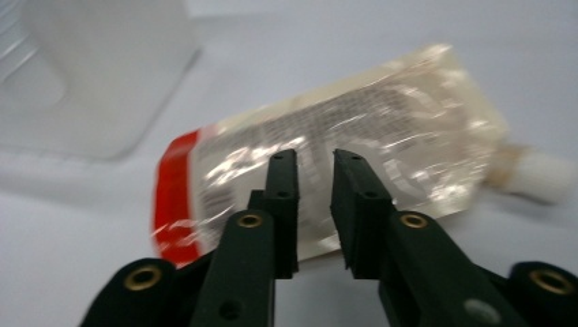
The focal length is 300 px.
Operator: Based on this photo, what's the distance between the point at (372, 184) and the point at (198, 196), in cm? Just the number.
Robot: 8.2
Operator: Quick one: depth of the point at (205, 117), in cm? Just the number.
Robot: 19.3
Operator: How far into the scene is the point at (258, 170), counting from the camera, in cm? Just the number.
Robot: 13.0
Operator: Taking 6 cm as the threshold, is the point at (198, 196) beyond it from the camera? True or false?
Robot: true
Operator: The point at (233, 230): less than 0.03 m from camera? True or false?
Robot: false
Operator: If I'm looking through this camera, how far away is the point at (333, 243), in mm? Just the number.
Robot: 106
